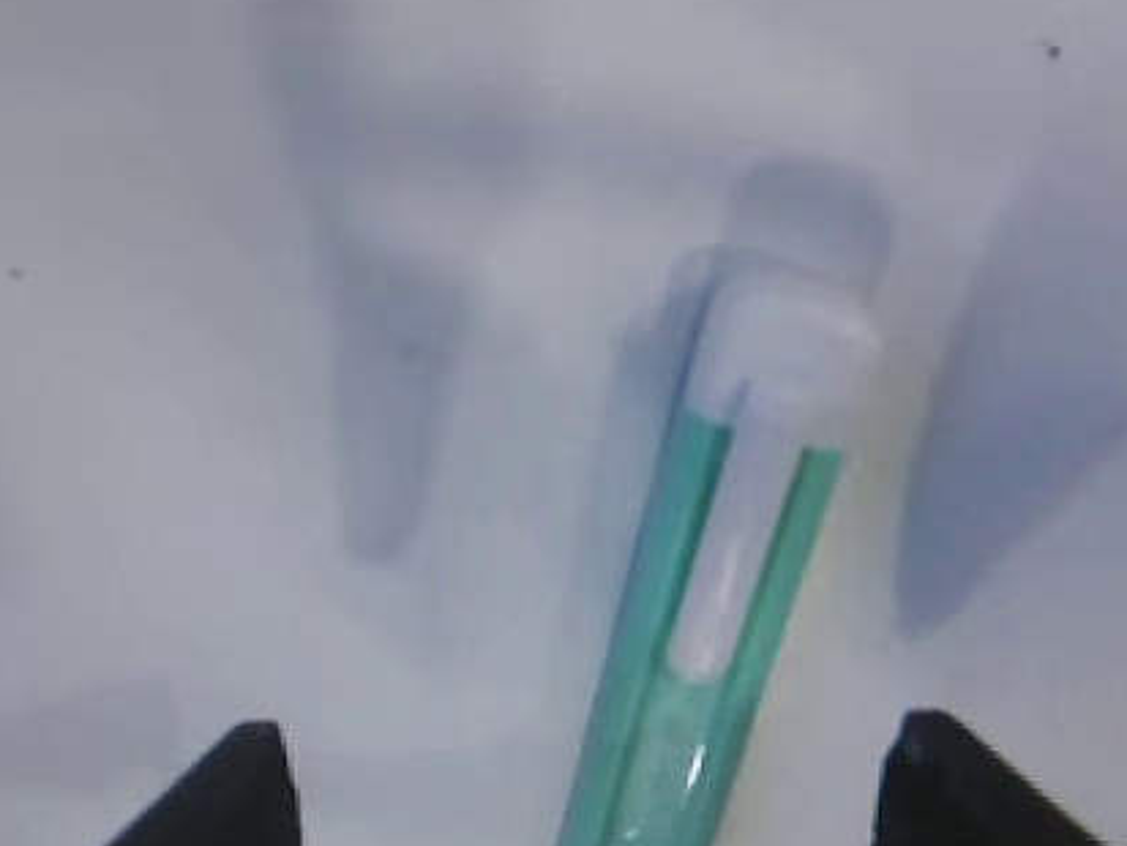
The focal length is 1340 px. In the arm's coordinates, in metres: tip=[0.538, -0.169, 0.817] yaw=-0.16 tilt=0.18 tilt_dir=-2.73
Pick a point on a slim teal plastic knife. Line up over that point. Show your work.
Slim teal plastic knife: pixel (667, 828)
Going straight down, the gripper lands at: (593, 669)
Offset right in the picture ≈ 0.008 m
Offset up in the picture ≈ -0.017 m
Picture right, in the arm's axes = (cos(yaw), sin(yaw)) = (cos(-0.16), sin(-0.16)) = (0.987, -0.159)
Picture up, in the arm's axes = (-sin(yaw), cos(yaw)) = (0.159, 0.987)
Move = offset right × picture right + offset up × picture up = 0.008 × (0.987, -0.159) + (-0.017) × (0.159, 0.987) = (0.005, -0.018) m
Goal = tip + move = (0.538, -0.169) + (0.005, -0.018) = (0.543, -0.187) m
Distance to move = √(0.005² + (-0.018)²) = 0.019 m
Lined up before moving (within 0.02 m)? 0.019 < 0.02, so yes
